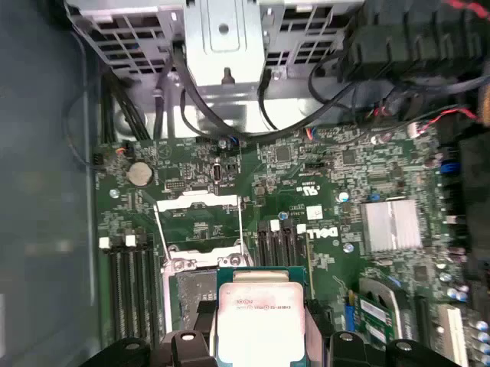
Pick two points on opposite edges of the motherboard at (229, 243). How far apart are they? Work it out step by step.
Actual size ≈ 29.3 cm
Edge pixels: (99, 241), (458, 247)
Size in the image = √((458 - 99)² + (247 - 241)²) = 359 px
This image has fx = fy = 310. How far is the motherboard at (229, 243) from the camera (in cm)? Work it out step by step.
Distance = focal length · actual size / size in the image = 310 · 29.3 / 359 = 25.3 cm
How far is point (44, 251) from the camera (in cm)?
18.6
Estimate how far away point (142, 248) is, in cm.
24.4
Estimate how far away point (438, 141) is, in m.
0.263
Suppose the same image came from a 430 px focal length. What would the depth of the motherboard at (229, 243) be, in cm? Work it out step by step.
Distance = focal length · actual size / size in the image = 430 · 29.3 / 359 = 35.1 cm
